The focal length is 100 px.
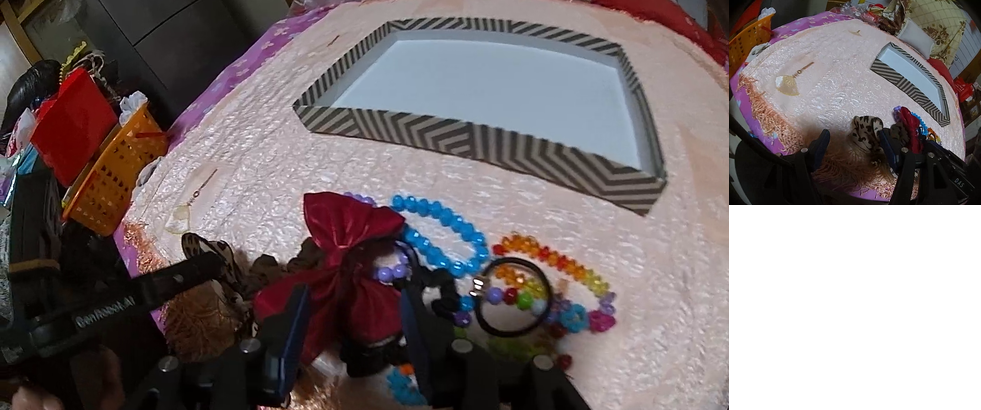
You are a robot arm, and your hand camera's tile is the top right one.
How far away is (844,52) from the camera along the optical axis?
0.804 feet

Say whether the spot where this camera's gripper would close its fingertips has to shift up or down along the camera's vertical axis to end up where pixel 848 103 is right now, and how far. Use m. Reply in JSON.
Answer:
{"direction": "up", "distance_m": 0.039}

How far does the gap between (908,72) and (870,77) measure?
18.4 centimetres

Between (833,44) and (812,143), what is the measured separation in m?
0.29

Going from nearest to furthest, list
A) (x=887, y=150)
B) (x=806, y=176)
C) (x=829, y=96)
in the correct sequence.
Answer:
(x=806, y=176)
(x=887, y=150)
(x=829, y=96)

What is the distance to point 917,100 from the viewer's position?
0.746 ft

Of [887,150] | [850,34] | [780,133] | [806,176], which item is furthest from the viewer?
[850,34]

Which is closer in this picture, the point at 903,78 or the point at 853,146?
the point at 853,146

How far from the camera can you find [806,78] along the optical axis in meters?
0.17

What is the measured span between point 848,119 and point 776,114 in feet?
0.40

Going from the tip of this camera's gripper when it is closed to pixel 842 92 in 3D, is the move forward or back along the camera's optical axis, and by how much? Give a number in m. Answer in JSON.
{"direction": "forward", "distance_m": 0.047}

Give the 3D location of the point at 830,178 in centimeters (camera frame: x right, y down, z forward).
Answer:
(-3.5, 10.3, 10.6)

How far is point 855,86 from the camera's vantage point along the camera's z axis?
0.19m

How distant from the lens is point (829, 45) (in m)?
0.24

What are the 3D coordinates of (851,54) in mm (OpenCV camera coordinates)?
(-11, -146, 248)

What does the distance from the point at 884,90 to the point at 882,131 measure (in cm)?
13.2

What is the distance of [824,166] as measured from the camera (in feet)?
0.37

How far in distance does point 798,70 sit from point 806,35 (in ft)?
0.63

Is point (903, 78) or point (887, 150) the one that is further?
point (903, 78)

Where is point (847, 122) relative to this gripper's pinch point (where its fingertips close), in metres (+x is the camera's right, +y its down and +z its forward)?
(-0.012, -0.008, 0.023)

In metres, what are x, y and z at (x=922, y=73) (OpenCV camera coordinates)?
(0.308, -0.144, 0.346)

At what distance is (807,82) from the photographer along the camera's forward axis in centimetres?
16.6

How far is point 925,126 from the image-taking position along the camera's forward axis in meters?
0.20

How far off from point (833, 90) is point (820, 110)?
1.83 inches

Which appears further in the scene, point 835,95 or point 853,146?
point 835,95

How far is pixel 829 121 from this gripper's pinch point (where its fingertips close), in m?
0.04

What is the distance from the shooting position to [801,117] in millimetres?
133
